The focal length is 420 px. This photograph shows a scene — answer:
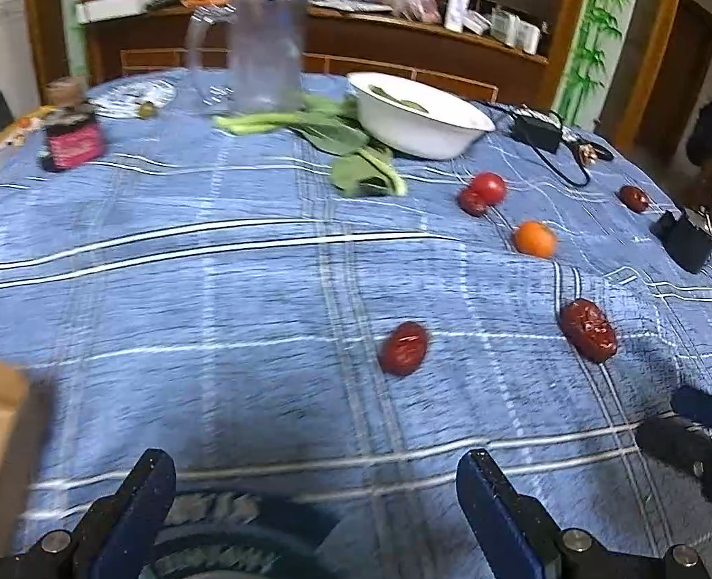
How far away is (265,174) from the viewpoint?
0.335 metres

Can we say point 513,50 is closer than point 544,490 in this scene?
No

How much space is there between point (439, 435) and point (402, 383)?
33mm

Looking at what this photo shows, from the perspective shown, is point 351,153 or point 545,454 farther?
point 351,153

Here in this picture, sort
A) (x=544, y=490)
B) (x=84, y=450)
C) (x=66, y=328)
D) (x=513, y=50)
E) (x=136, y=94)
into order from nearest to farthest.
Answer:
(x=84, y=450), (x=544, y=490), (x=66, y=328), (x=136, y=94), (x=513, y=50)

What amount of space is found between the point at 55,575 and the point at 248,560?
10.1cm

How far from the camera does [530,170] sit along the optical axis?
44.4cm

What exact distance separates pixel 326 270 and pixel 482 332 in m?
0.102

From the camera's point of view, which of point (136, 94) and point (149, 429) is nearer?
point (149, 429)

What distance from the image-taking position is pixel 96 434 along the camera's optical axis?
156 millimetres

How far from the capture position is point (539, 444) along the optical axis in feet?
0.628

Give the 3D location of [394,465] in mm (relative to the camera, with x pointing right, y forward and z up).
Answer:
(18, 173, -77)

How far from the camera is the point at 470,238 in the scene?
1.030 ft

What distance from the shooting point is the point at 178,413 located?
0.173 m

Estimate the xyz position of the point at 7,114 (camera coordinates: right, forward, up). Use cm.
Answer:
(-100.8, 83.9, 57.2)

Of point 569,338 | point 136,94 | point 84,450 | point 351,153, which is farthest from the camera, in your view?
point 136,94

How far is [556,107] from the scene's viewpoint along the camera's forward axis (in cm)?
101.5

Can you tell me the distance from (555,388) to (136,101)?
54.1cm

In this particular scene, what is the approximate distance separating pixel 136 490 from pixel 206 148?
351 millimetres

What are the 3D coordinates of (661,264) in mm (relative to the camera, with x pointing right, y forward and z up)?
(329, 361, 38)

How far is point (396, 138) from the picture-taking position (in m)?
0.376

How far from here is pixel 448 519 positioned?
0.157 metres

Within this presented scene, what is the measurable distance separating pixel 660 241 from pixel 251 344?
1.579 feet
